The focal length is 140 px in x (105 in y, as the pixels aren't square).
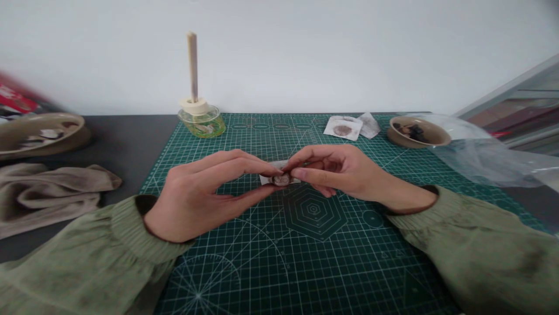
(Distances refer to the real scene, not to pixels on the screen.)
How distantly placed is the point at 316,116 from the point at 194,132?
0.288m

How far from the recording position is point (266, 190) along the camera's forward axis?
15.2 cm

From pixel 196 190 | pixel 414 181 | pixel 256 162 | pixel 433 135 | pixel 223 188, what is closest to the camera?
pixel 196 190

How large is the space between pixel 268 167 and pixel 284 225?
0.117 meters

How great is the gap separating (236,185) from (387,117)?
455mm

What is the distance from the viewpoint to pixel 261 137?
28.9cm

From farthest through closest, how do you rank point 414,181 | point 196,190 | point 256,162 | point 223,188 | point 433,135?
point 433,135, point 414,181, point 223,188, point 256,162, point 196,190

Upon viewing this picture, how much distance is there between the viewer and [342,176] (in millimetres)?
139

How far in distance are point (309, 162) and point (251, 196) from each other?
0.097m

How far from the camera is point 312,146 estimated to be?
0.167 meters

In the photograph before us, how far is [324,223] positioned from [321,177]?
0.341 feet

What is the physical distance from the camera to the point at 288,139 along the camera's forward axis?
29.0 centimetres

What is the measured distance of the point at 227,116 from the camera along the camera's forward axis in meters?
0.327

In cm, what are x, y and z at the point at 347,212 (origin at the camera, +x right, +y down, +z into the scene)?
(10.1, 10.5, 19.6)

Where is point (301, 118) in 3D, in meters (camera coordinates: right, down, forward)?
(0.061, -0.135, 0.346)

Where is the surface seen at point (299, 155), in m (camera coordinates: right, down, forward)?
(0.027, -0.004, 0.164)

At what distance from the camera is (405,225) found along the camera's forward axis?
154 mm

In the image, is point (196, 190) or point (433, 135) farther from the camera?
point (433, 135)

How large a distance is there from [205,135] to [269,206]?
8.23 inches

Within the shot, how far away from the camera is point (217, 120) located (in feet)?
0.865

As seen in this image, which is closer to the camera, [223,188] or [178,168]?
[178,168]

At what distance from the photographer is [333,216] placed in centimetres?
19.2
